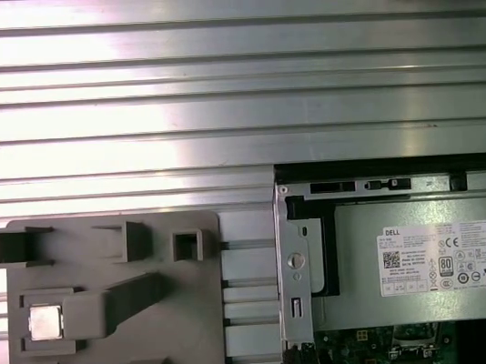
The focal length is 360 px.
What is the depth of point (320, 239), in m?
0.210
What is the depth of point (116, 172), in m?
0.379
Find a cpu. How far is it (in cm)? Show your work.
Position in the image: (45, 322)
Opposite edges: (45, 305), (45, 339)
Apparent size = 339 - 305 = 34 px
Actual size ~ 3.4 cm
Distance = focal length * actual size / apparent size = 360 * 3.4 / 34 = 36.0 cm
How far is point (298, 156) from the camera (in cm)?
38.3
